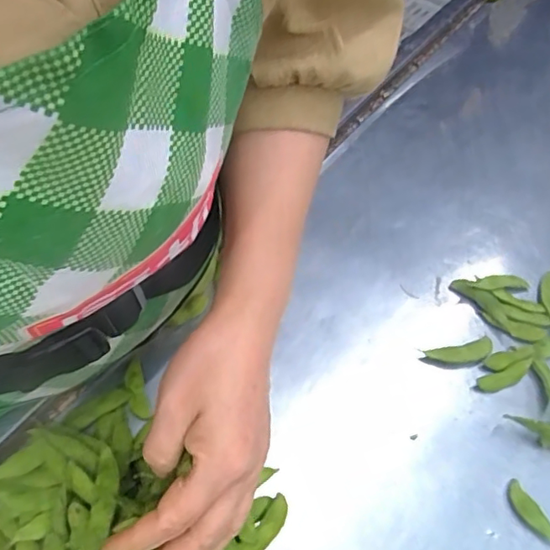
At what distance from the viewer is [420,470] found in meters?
0.41

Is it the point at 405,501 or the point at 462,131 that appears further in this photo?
the point at 462,131

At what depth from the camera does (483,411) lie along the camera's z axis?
0.44 meters

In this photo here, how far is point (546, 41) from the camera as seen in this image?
2.394ft

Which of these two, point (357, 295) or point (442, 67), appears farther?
point (442, 67)

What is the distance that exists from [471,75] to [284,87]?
0.44 metres

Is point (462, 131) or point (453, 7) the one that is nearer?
point (462, 131)

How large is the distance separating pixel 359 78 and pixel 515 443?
0.29 metres

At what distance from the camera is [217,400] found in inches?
10.78

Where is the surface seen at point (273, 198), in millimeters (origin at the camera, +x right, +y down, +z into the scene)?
(-1, -42, 307)

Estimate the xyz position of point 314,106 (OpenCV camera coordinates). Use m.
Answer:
(0.022, -0.096, 0.320)

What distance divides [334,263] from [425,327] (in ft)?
0.30

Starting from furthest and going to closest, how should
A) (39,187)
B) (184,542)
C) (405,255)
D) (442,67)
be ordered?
(442,67) → (405,255) → (184,542) → (39,187)

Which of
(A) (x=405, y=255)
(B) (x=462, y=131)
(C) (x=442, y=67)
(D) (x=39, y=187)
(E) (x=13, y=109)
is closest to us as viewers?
(E) (x=13, y=109)

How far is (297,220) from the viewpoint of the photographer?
1.041 ft

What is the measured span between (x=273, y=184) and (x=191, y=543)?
0.19m

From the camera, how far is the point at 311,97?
317mm

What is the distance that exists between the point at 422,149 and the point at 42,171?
1.647ft

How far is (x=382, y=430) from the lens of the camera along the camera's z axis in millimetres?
427

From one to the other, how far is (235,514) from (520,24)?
706 mm

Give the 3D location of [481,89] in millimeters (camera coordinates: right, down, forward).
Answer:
(230, -209, 652)

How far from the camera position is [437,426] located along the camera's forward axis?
433 mm

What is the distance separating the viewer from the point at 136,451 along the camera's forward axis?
15.17 inches
